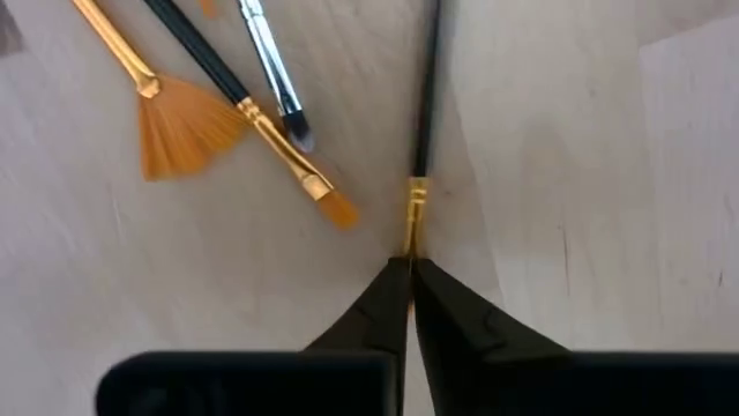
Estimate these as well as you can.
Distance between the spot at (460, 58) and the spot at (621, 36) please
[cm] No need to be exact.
roughly 4 cm
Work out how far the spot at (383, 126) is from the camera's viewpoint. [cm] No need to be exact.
roughly 9 cm
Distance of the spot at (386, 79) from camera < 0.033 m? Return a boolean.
false
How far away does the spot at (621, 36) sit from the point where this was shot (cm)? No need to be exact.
roughly 8 cm
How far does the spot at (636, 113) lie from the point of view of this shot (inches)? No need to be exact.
roughly 3 in
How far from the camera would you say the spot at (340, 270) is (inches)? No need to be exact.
roughly 4 in
